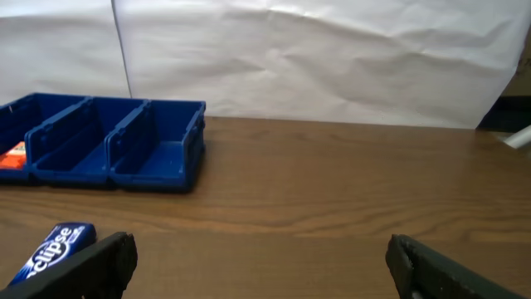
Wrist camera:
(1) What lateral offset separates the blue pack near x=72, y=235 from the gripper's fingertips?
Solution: 197 millimeters to the left.
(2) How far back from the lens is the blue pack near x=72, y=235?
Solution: 273 millimeters.
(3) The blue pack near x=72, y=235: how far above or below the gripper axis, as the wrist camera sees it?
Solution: 130 millimeters down.
